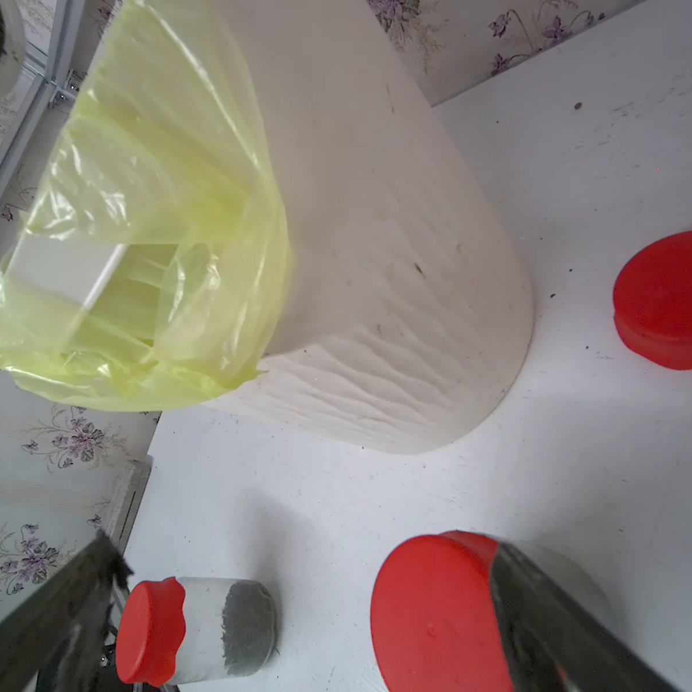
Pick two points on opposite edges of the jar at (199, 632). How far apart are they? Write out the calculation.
Actual size ≈ 13.9 cm
Edges: (119, 632), (276, 632)
Size in the image = 276 − 119 = 157 px
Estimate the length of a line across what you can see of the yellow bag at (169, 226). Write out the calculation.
Actual size ≈ 12.7 cm
Edges: (87, 406), (245, 64)
Size in the image = √((245 − 87)² + (406 − 64)²) = 377 px
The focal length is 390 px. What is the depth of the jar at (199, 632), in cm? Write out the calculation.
Distance from the camera = focal length × actual size / size in the image = 390 × 13.9 / 157 = 34.5 cm
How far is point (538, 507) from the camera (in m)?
0.253
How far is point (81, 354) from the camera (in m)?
0.151
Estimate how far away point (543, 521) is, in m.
0.249
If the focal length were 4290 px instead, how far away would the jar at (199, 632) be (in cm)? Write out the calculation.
Distance from the camera = focal length × actual size / size in the image = 4290 × 13.9 / 157 = 379.8 cm
